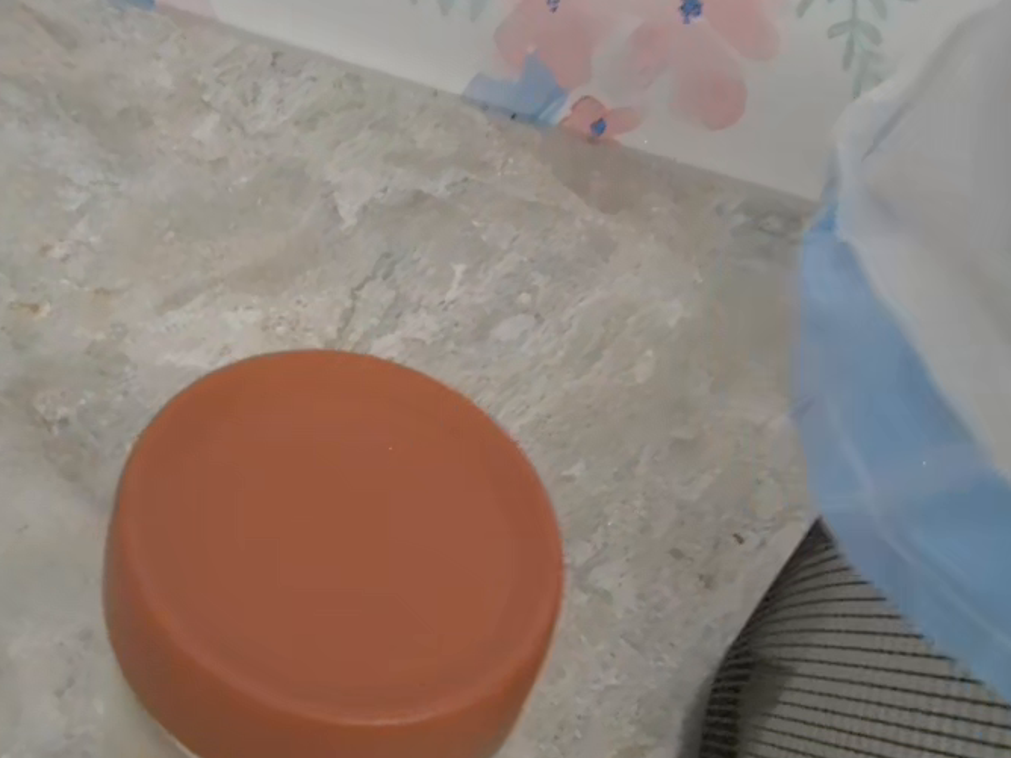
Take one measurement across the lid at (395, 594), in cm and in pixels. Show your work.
Real span ≈ 7.6 cm
Endpoints: (113, 516), (550, 638)
Span in pixels = √((550 - 113)² + (638 - 516)²) = 454 px
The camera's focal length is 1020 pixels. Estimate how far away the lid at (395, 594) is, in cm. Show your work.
Depth = focal length · real span / span in pixels = 1020 · 7.6 / 454 = 17.1 cm
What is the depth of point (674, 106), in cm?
53.2
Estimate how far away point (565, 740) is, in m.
0.30
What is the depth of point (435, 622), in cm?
17.1
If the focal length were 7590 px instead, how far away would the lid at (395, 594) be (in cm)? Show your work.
Depth = focal length · real span / span in pixels = 7590 · 7.6 / 454 = 127.1 cm
